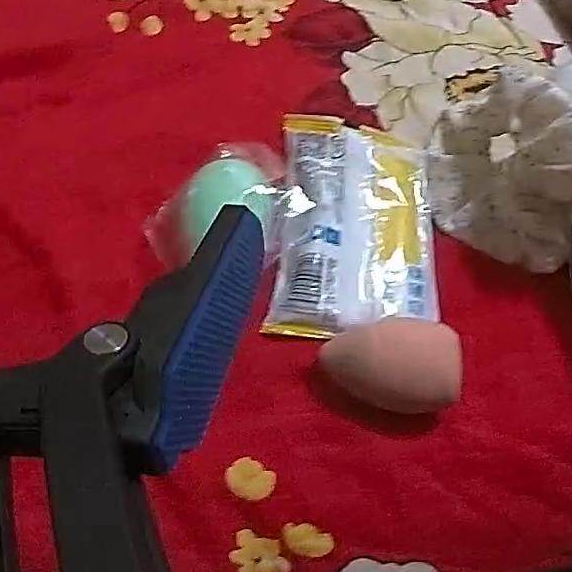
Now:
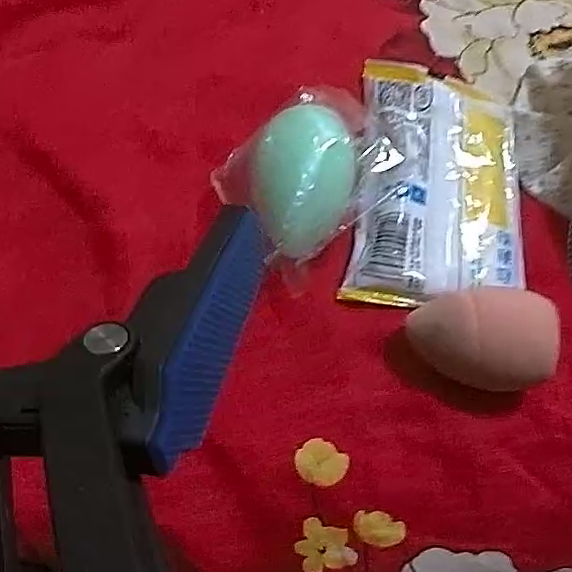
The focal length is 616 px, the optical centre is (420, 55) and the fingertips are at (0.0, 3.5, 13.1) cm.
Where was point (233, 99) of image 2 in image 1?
[164, 155]
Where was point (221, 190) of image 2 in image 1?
[152, 238]
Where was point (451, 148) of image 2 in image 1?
[363, 193]
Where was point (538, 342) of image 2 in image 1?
[439, 369]
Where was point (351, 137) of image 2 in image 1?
[267, 187]
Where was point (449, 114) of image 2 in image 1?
[362, 161]
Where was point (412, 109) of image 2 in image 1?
[328, 158]
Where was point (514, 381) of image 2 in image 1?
[424, 404]
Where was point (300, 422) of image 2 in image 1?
[228, 442]
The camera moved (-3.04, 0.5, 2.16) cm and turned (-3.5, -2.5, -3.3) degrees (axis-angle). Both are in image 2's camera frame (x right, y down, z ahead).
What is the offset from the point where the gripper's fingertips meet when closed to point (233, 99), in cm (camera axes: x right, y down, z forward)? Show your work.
In image 1: (164, 155)
Lens distortion: too large to triangulate
Depth: about 26.8 cm
Right of the camera: about -8.4 cm
Down from the camera: about 2.0 cm
Offset = (right, down, depth) - fingertips = (-8.4, 2.0, 26.8) - (0.0, 3.5, 13.1) = (-8.4, -1.5, 13.7) cm
Between the fingers? no
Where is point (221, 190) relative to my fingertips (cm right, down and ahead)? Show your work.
In image 1: (152, 238)
Lens distortion: too large to triangulate
Depth: about 22.5 cm
Right of the camera: about -7.7 cm
Down from the camera: about 5.2 cm
Offset = (right, down, depth) - fingertips = (-7.7, 5.2, 22.5) - (0.0, 3.5, 13.1) = (-7.7, 1.7, 9.4) cm
Between the fingers? no
